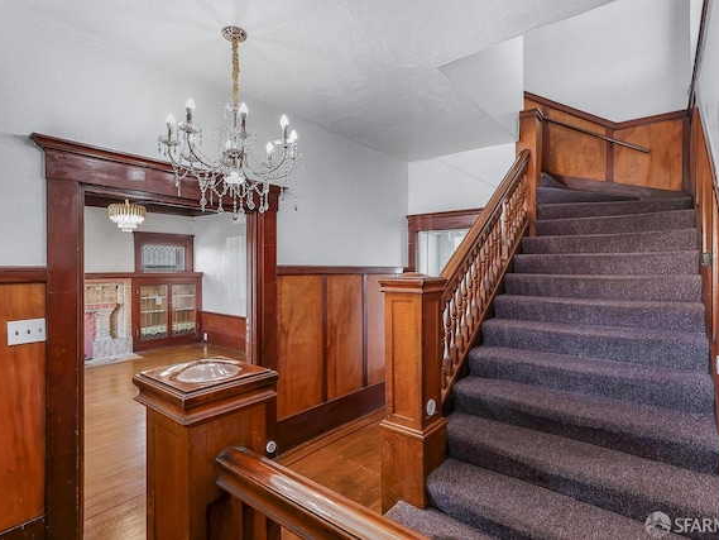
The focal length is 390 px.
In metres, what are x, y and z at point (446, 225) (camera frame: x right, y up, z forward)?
(0.93, 0.48, 4.23)

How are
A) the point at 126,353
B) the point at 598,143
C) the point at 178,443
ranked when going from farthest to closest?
the point at 126,353 > the point at 598,143 > the point at 178,443

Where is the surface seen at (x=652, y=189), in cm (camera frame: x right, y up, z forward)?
(307, 85, 421)

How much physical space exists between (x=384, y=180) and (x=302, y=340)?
6.41 ft

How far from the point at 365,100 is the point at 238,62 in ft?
3.26

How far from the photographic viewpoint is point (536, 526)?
153 centimetres

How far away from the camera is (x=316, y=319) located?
11.4 feet

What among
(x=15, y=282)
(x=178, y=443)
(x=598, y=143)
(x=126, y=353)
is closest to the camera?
(x=178, y=443)

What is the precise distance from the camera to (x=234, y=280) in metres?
6.61

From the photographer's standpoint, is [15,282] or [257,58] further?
[257,58]

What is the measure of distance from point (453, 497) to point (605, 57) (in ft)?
15.5

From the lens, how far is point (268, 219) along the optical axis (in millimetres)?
2999

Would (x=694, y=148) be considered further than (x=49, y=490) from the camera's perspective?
Yes

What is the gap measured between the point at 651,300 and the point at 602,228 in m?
0.94

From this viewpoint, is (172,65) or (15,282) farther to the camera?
(172,65)

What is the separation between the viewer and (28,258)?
1858mm

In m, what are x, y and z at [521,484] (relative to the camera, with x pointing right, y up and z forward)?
(0.72, -0.96, 1.78)

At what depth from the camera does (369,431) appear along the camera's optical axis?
3.59 meters

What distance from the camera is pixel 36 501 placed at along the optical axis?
6.14 ft

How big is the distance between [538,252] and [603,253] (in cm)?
46

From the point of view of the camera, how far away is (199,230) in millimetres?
7221

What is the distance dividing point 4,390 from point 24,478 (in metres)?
0.45

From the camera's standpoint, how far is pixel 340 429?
3623 mm
